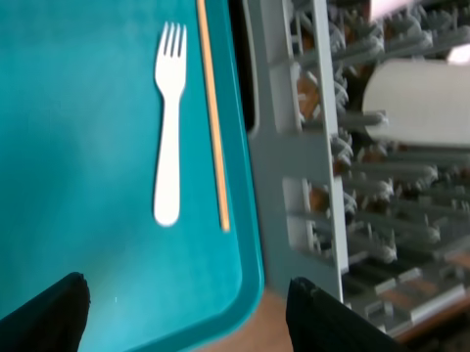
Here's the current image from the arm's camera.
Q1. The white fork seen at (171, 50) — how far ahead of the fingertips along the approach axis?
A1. Close to 8.1 inches.

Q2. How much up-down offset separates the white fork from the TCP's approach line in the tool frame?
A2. 2.0 inches up in the wrist view.

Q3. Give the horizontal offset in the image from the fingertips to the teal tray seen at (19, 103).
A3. About 4.7 inches to the left, I think.

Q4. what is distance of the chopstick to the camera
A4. Close to 10.9 inches.

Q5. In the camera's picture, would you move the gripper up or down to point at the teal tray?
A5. Nudge it up.

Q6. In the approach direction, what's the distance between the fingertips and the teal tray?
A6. 6.1 inches forward.

